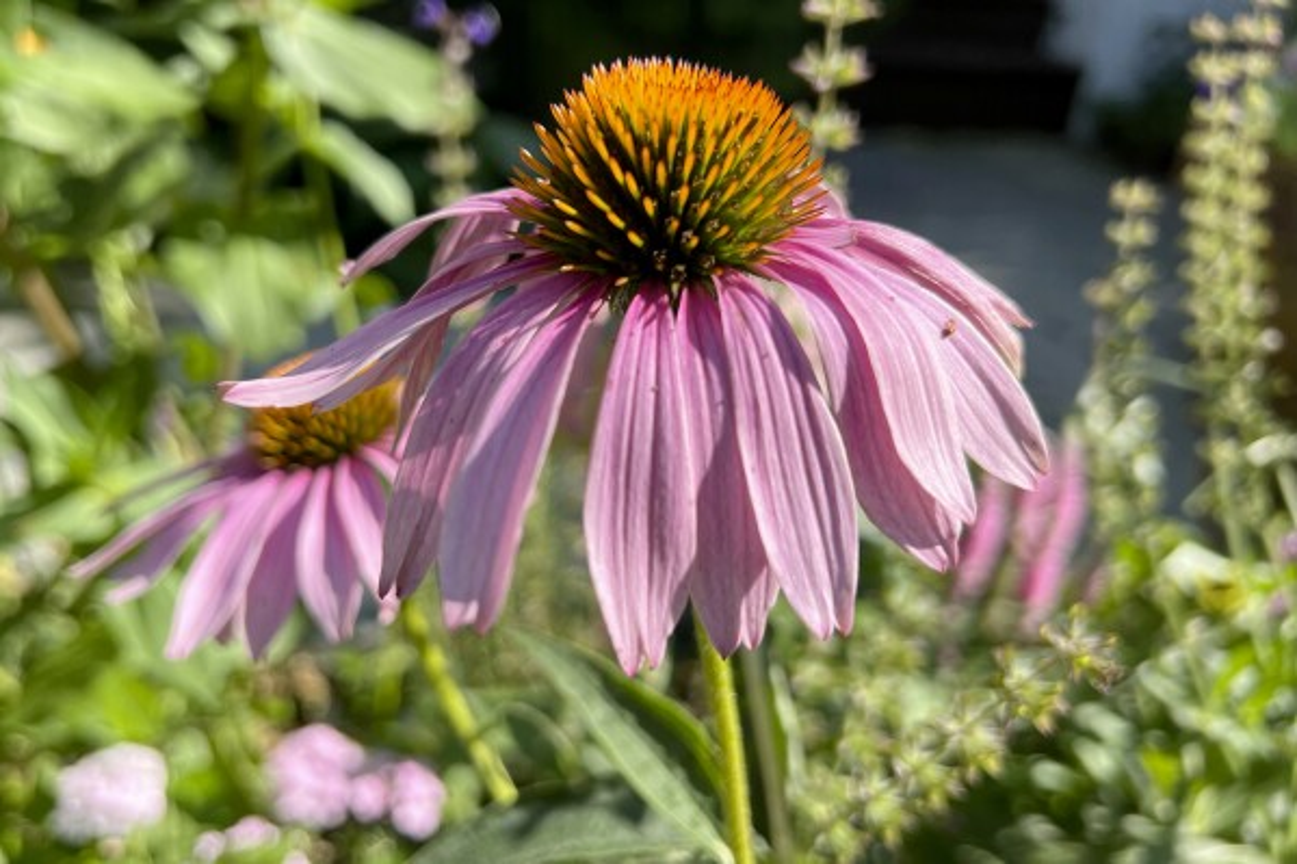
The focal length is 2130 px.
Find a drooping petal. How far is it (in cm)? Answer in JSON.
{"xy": [642, 486], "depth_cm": 21.4}
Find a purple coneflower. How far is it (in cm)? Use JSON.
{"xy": [683, 371], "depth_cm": 22.1}
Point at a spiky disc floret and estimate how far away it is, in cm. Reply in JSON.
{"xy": [667, 174], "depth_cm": 24.4}
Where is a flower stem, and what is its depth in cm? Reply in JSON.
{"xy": [455, 704], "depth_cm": 30.6}
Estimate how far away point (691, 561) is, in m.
0.211
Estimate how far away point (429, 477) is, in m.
0.218
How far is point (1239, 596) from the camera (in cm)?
30.9
